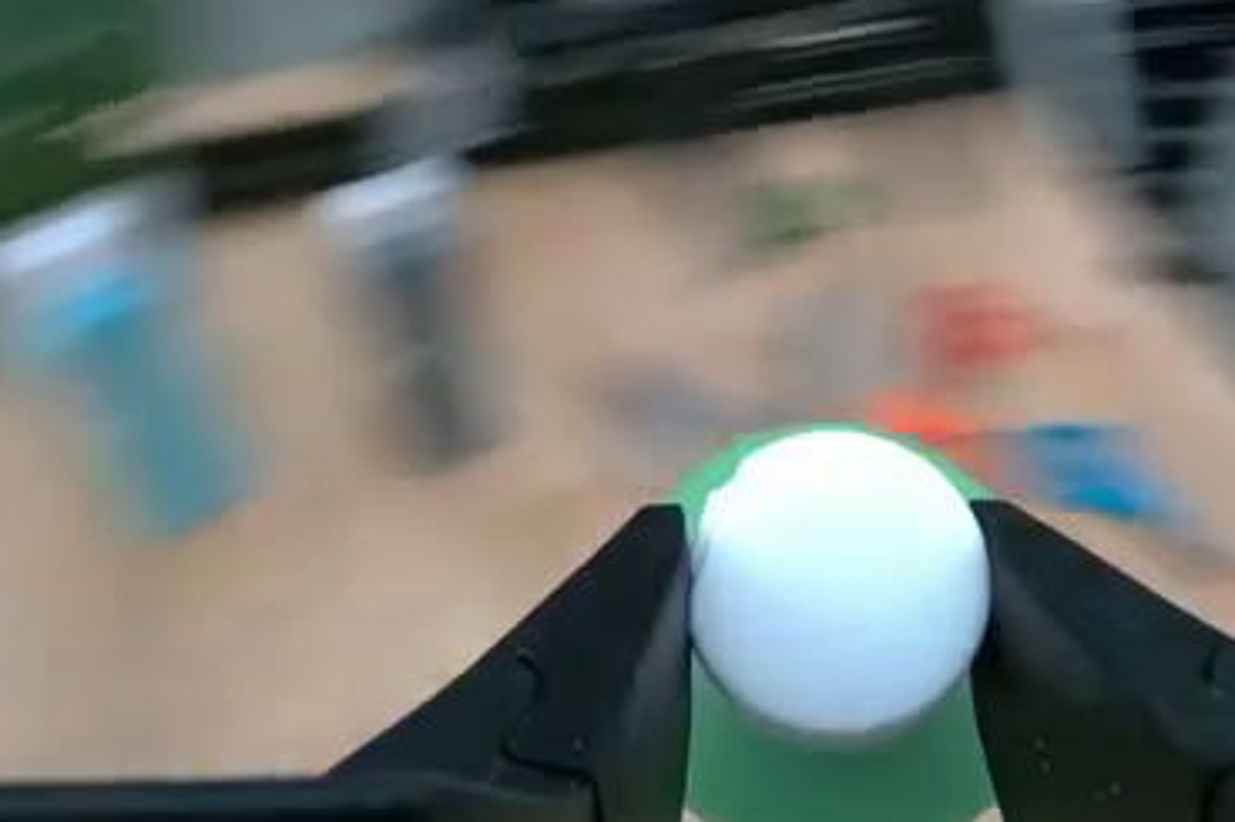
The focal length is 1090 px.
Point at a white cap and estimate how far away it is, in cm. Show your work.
Pixel: (833, 555)
Endpoints: (840, 431), (840, 743)
Size in the image = 743 − 431 = 312 px
Actual size ≈ 2.7 cm
Depth = focal length × actual size / size in the image = 1090 × 2.7 / 312 = 9.4 cm
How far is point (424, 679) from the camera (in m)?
0.48
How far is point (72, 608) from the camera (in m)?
0.50
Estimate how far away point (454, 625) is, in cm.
49.8
